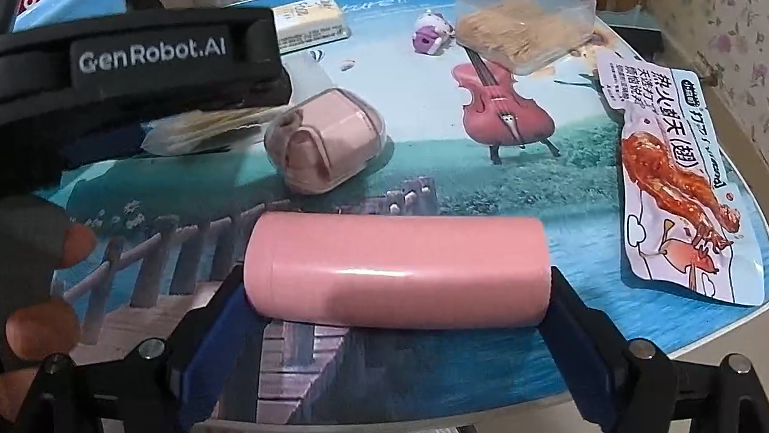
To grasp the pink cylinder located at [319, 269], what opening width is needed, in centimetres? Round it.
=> 3cm.
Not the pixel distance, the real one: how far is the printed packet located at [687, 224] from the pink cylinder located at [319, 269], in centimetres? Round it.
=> 14cm.
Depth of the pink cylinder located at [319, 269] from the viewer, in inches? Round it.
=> 4in.
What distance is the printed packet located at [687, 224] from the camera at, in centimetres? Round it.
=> 12cm.
